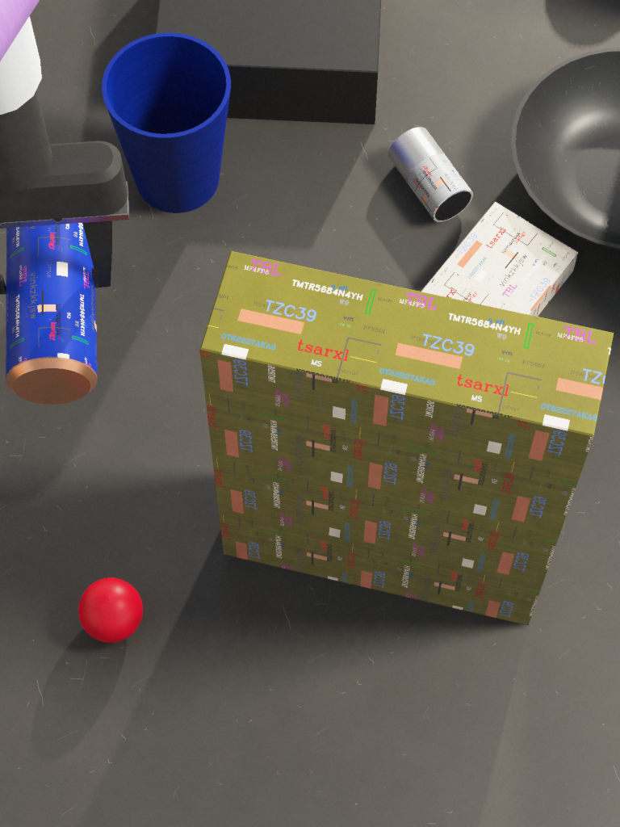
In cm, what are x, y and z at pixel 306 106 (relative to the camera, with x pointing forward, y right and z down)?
(124.8, -0.3, -22.1)

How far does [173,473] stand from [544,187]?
0.333 m

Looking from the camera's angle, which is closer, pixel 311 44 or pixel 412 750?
pixel 412 750

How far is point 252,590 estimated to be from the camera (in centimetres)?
110.6

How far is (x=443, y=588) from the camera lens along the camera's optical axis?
3.525ft

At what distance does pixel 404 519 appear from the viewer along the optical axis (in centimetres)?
99.4

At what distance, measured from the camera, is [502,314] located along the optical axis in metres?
0.875

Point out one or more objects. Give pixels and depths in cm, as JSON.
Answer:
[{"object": "battery", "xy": [430, 174], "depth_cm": 120.8}, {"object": "ball", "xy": [111, 610], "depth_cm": 106.0}]

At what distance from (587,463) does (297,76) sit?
0.338 m

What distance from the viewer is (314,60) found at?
1212 millimetres

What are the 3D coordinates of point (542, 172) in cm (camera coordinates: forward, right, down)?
(123.1, 16.5, -17.1)

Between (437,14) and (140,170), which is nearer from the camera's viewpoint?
(140,170)

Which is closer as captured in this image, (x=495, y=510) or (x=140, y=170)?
(x=495, y=510)

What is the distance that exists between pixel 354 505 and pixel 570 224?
12.61 inches

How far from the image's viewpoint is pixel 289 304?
0.877 metres

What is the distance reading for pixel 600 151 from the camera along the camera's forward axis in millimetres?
1250

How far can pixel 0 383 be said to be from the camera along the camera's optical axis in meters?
1.171

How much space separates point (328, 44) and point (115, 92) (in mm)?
158
